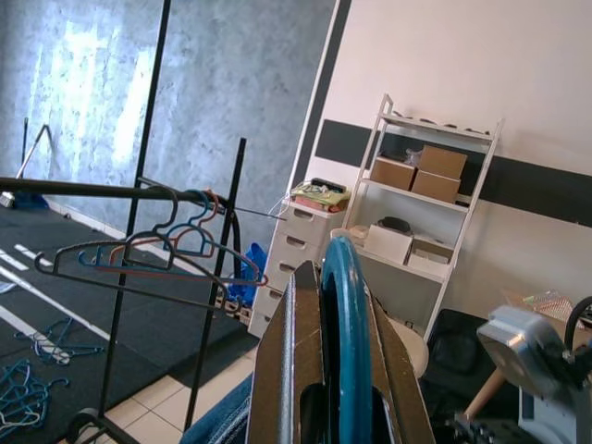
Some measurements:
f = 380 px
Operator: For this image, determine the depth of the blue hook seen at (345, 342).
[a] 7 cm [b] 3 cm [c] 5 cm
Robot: a
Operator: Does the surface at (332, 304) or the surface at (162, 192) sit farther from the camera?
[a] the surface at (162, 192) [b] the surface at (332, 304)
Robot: a
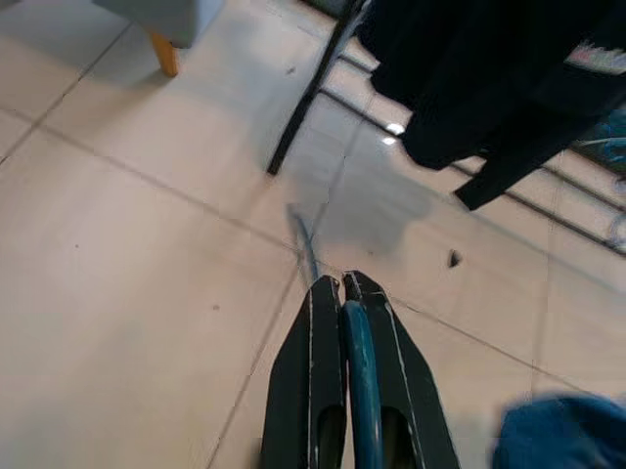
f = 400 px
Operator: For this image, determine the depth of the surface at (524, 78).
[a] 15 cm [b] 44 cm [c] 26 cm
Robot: b
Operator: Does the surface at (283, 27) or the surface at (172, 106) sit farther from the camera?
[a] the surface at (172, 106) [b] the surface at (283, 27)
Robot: b
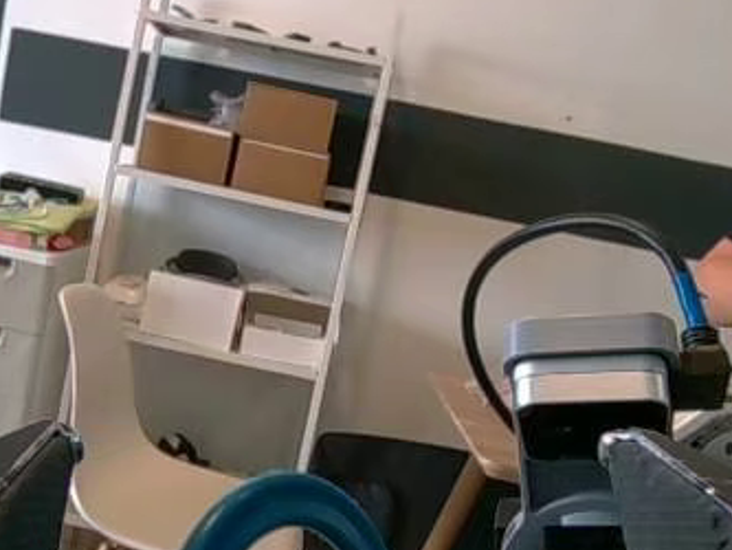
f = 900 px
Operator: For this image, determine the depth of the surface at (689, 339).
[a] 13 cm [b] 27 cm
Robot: b
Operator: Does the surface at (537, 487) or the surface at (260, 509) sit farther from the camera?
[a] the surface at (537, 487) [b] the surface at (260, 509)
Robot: a
